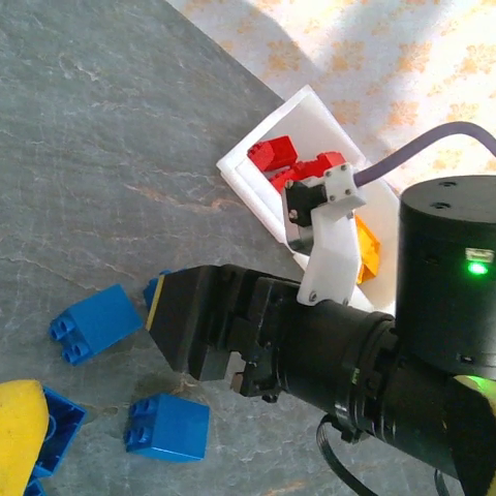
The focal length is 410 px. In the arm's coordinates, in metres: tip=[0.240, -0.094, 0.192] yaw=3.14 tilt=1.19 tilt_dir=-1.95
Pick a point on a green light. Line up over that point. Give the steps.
Green light: at (475, 269)
Going straight down, the gripper lands at: (8, 465)
Offset right in the image ≈ 0.065 m
Offset up in the image ≈ 0.043 m
Image right, in the arm's axes = (cos(yaw), sin(yaw)) = (cos(3.14), sin(3.14)) = (-1.000, 0.002)
Image up, in the arm's axes = (-sin(yaw), cos(yaw)) = (-0.002, -1.000)
Move = offset right * image right + offset up * image up = 0.065 * (-1.000, 0.002) + 0.043 * (-0.002, -1.000) = (-0.065, -0.043) m
Target = tip + move = (0.240, -0.094) + (-0.065, -0.043) = (0.175, -0.137) m
Length of the move = sqrt((-0.065)^2 + (-0.043)^2) = 0.078 m
Already lined up (within 0.02 m)? 0.078 >= 0.02, so no
